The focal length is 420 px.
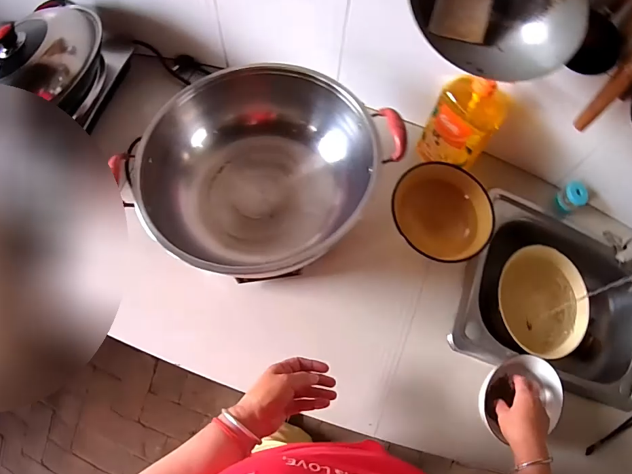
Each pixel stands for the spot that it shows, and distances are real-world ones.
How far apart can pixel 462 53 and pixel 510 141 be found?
0.37 m

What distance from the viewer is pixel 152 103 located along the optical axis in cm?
89.8

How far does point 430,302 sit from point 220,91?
486mm

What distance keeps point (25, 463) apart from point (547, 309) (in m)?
1.85

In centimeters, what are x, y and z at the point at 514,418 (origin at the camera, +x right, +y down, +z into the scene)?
(28.6, 25.5, 51.1)

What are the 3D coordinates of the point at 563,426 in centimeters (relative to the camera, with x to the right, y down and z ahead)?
(49.2, 36.2, 65.9)

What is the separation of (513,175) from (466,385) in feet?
1.45

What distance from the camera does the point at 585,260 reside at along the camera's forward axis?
2.423 ft

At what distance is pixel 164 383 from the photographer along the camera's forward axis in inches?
51.10

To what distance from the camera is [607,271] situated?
736 mm

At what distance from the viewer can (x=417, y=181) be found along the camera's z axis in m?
0.72

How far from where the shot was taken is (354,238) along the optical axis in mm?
727

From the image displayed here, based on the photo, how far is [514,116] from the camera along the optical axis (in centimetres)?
69.5

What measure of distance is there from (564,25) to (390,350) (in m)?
0.55

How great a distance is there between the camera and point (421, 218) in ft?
2.39

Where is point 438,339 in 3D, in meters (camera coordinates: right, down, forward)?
(0.208, 0.172, 0.673)

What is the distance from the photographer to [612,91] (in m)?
0.43

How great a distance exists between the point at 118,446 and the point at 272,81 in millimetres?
1313
